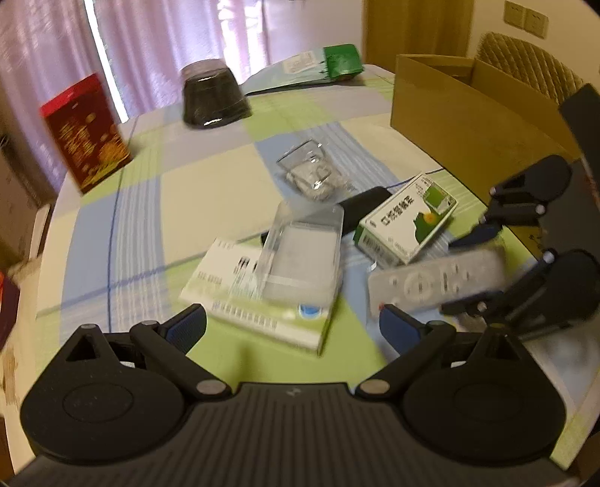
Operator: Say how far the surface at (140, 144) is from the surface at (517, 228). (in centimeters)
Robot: 59.1cm
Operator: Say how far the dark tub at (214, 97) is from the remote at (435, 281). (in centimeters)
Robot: 42.6cm
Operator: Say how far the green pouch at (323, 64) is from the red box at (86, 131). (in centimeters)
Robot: 47.0cm
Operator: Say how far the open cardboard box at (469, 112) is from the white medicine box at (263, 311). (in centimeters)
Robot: 31.1cm
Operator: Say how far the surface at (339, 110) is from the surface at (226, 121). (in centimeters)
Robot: 19.9cm
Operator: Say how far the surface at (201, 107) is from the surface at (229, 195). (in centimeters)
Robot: 21.3cm
